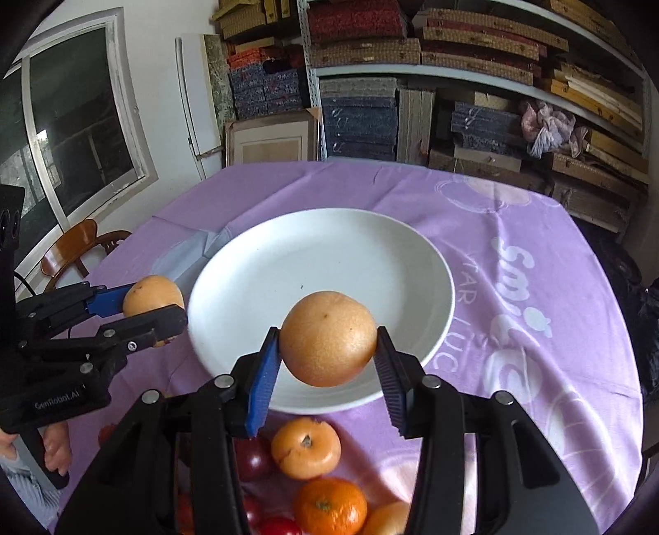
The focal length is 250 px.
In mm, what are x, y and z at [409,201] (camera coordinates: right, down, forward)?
(144, -121, 411)

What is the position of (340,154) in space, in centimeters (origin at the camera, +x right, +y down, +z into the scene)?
(7.8, -65.2, 130.9)

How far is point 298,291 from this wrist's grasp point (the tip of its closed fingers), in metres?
0.140

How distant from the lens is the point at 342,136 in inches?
48.45

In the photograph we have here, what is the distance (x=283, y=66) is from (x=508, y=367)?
5.935ft

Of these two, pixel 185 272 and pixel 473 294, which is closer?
pixel 473 294

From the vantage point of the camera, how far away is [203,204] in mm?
502

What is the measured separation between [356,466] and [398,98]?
1.347 meters

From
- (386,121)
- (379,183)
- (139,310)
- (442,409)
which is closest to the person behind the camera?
(442,409)

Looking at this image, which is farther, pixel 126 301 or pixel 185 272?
pixel 185 272

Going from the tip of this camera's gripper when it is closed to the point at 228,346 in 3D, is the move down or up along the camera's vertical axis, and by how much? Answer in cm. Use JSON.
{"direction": "down", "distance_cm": 3.1}

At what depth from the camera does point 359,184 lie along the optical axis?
18.75 inches

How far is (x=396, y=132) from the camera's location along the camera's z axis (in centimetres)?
110.6

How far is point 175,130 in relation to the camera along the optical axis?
1.103 meters

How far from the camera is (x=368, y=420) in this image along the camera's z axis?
0.163 m

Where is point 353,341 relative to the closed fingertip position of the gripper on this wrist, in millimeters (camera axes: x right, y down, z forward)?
(10, -8, -28)

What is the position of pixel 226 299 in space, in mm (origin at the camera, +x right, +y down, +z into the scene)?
(-107, 31, 259)

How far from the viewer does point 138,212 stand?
1.046m

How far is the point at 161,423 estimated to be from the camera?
0.054 metres

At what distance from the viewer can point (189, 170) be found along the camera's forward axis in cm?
129.5

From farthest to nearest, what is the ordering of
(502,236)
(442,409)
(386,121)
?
(386,121) > (502,236) > (442,409)

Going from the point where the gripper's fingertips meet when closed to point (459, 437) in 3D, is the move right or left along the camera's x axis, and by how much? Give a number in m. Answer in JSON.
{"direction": "right", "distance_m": 0.034}

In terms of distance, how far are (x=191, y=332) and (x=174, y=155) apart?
1.432 m

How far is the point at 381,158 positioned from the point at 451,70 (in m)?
0.622

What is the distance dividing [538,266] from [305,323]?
344 mm

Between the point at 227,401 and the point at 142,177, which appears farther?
the point at 142,177

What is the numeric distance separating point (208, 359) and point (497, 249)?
36.3 centimetres
